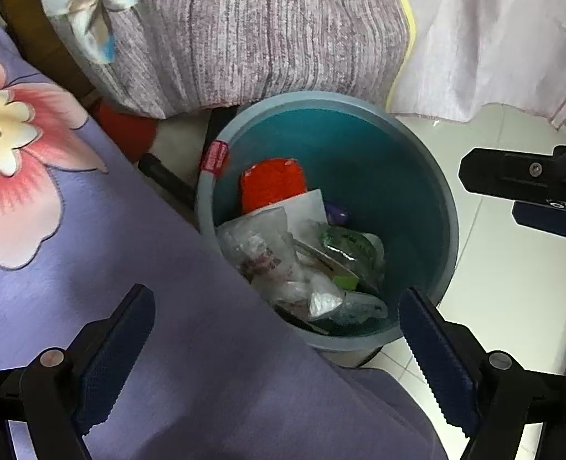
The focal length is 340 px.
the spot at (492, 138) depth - 100.4 cm
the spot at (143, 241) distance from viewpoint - 16.0 cm
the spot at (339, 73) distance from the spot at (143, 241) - 24.3 cm
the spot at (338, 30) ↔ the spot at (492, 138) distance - 99.5 cm
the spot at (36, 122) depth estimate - 15.5 cm
